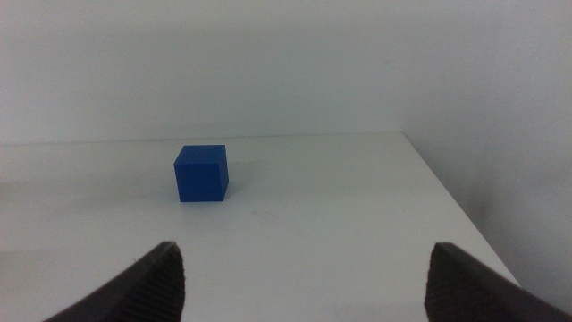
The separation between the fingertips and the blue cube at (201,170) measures 35.2 cm.
